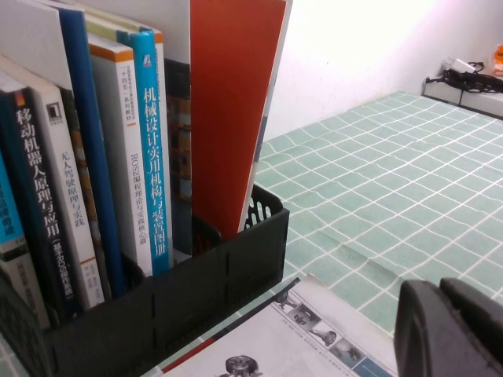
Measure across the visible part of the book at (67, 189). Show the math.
Physical size ≈ 17.8 cm
Edge pixels: (27, 71), (102, 291)
Size in the image = sqrt((102 - 27)^2 + (291 - 71)^2) = 232 px
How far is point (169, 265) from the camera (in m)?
0.423
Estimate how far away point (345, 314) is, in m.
0.483
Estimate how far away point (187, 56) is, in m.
0.365
